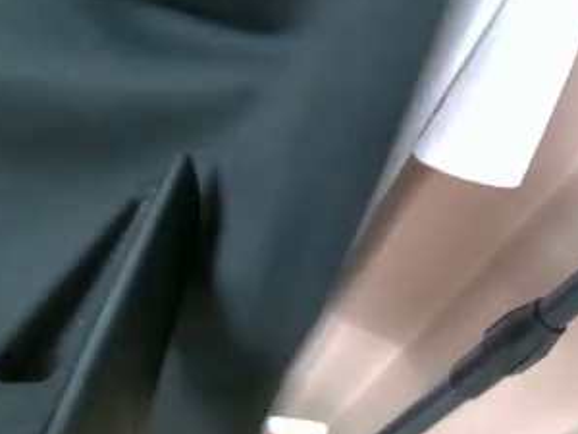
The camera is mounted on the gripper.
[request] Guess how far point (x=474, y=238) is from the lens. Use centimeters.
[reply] 69.6 cm
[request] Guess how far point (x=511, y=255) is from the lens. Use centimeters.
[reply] 65.8 cm
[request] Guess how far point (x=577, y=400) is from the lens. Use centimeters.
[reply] 62.3 cm
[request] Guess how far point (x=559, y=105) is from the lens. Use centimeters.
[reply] 54.3 cm
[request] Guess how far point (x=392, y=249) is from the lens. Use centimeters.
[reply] 74.7 cm
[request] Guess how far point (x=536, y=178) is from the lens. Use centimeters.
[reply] 59.8 cm
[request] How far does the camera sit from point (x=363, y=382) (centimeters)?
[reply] 99.9 cm
